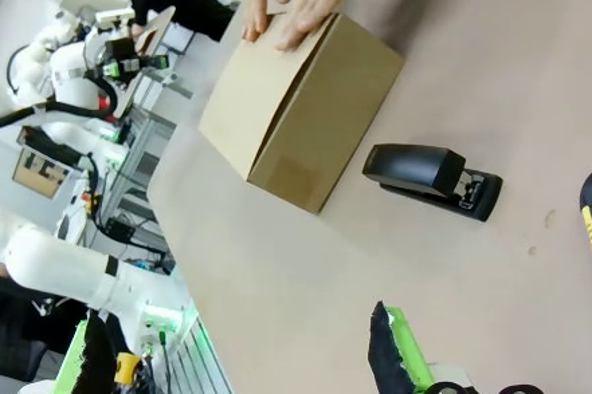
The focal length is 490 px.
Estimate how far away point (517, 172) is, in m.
0.291
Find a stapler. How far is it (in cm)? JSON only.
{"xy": [426, 173], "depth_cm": 30.4}
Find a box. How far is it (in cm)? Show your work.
Pixel: (289, 115)
Edge pixels: (248, 180), (343, 16)
Apparent size = √((343 - 248)² + (180 - 16)²) = 190 px
True size ≈ 17.9 cm
Depth = focal length · true size / apparent size = 490 · 17.9 / 190 = 46.2 cm
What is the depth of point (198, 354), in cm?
90.2
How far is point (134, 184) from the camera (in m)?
2.380
